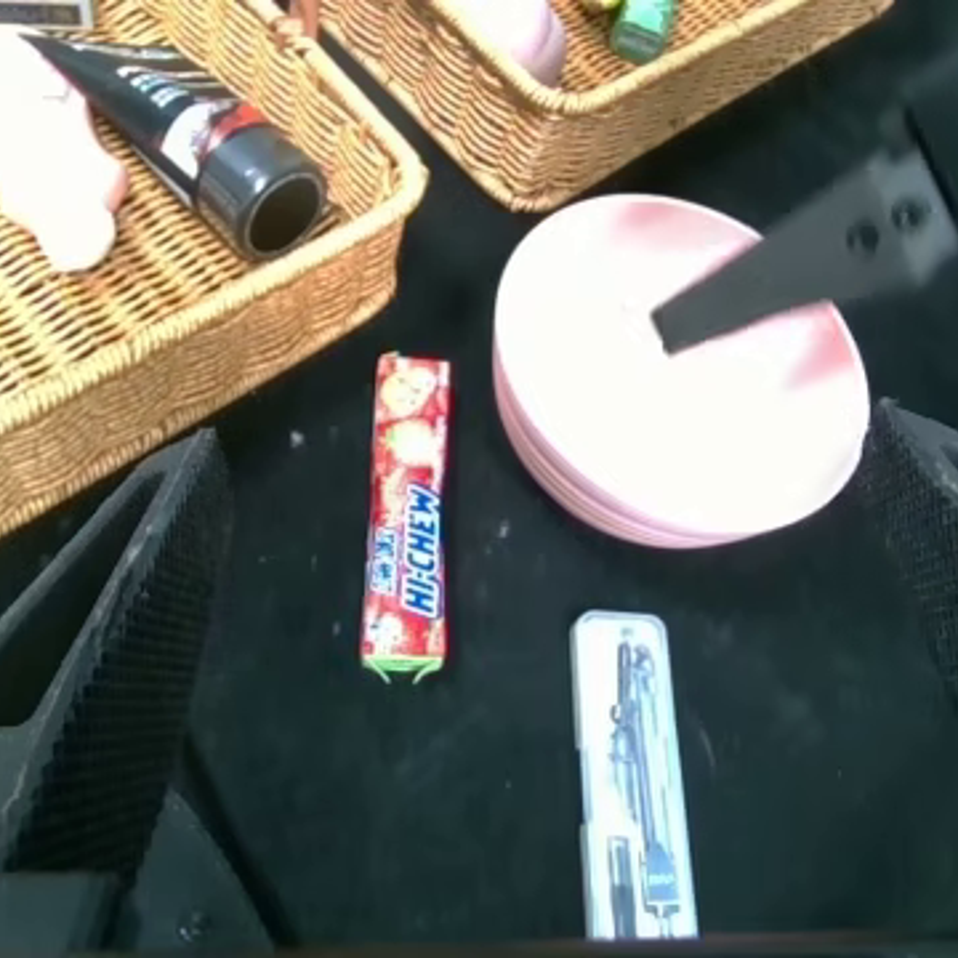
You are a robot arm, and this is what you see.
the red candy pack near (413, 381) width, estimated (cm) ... 2.5
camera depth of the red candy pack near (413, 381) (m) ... 0.347
